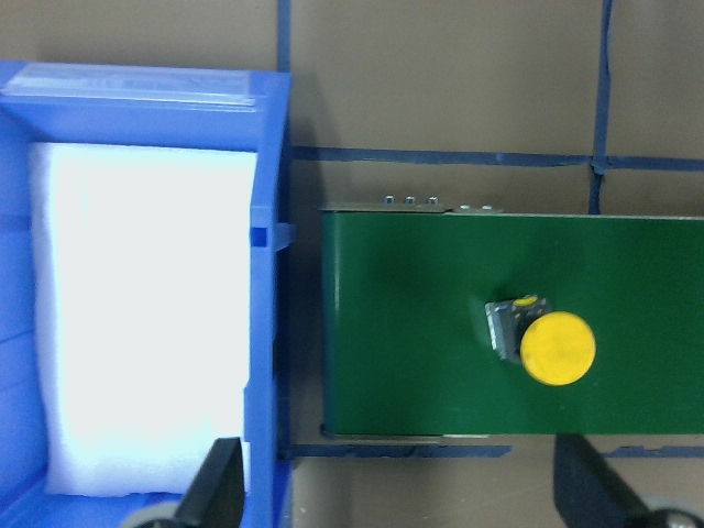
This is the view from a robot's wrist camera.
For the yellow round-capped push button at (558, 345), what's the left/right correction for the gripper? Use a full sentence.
To line the gripper up with the yellow round-capped push button at (558, 345), it needs to move 97mm right.

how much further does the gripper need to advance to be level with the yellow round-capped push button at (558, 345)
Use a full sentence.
In the pointing direction, the distance still to close between the jaws and the yellow round-capped push button at (558, 345) is 119mm.

